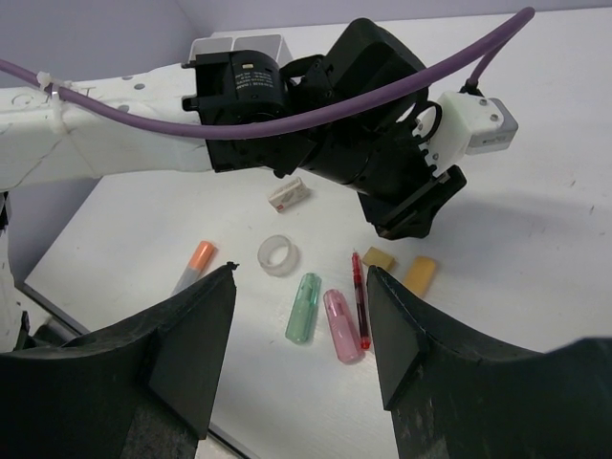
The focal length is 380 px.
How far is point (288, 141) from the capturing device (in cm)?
25.4

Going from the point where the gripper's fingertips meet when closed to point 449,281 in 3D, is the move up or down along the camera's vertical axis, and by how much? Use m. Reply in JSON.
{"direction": "down", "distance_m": 0.040}

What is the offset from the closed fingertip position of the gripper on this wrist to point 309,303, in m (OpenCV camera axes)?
(0.000, 0.071, 0.295)

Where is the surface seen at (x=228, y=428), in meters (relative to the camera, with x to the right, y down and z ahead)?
(-0.097, 0.227, 0.418)

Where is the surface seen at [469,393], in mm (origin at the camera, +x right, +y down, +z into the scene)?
(21, 23, 51)

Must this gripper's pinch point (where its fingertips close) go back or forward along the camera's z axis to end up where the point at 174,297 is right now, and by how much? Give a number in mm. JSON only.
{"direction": "back", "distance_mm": 41}

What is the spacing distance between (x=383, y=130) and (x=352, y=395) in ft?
0.874

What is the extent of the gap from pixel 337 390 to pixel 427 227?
0.200m

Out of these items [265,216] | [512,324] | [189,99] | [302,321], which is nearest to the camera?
[189,99]

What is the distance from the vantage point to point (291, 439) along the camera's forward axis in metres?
0.387

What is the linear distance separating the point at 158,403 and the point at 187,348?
0.019 m

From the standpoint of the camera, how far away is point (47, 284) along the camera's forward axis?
67.4 centimetres

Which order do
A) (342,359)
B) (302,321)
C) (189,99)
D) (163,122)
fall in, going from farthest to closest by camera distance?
(302,321)
(342,359)
(189,99)
(163,122)

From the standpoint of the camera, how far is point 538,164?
1.409ft

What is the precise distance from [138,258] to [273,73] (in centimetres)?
46.6

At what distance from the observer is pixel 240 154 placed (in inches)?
10.07

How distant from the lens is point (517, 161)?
44.2 cm

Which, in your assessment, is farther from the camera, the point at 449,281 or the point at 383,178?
the point at 449,281

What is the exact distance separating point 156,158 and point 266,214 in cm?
30.2

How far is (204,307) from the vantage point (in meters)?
0.109

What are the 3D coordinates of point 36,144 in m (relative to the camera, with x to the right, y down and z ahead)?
(-0.171, -0.050, 0.228)

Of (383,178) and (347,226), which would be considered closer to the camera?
(383,178)

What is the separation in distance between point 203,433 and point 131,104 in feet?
0.657

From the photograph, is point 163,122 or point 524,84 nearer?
point 163,122

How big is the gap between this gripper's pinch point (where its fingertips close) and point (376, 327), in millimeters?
39

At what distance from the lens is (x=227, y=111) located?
233 mm

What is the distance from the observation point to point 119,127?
0.230 m
